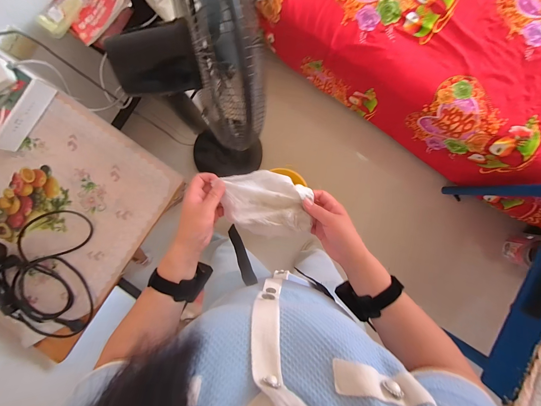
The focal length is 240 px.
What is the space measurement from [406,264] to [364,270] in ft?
4.444

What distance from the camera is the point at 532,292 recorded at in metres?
0.684

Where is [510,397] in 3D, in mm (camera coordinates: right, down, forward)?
(609, 494, 612)

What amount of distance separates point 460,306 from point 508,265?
0.305 metres

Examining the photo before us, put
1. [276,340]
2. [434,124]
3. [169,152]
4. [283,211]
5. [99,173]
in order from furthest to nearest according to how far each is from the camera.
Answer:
[169,152], [434,124], [99,173], [283,211], [276,340]

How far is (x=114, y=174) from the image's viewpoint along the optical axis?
71.4 cm

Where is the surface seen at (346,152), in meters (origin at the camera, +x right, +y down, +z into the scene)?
(0.431, -0.283, 1.364)

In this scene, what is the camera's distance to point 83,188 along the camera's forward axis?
71.6cm

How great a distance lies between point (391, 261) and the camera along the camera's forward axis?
5.072 ft

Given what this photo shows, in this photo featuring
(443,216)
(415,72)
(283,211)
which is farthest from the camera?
(443,216)

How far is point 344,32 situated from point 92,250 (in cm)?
112.8

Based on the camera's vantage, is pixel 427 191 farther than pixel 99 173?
Yes

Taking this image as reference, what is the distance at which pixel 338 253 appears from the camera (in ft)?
1.277

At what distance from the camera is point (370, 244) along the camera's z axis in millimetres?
1563

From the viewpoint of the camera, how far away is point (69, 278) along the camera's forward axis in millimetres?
719

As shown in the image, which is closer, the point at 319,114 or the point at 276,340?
the point at 276,340

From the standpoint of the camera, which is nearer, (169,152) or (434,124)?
(434,124)

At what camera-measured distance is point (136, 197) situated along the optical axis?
0.719m

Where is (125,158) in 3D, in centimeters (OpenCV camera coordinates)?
(-42.8, -13.2, 71.2)

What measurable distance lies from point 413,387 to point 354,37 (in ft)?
3.443

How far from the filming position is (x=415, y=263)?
4.799ft

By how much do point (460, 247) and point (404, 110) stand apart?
0.858 meters

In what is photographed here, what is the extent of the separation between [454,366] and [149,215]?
74.3 cm
